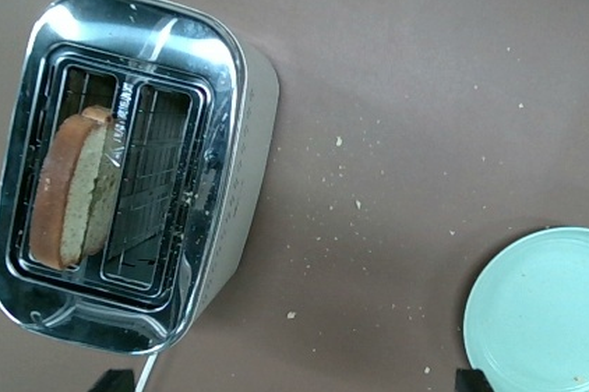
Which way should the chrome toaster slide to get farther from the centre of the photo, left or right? Left
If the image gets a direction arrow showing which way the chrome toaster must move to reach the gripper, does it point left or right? Right
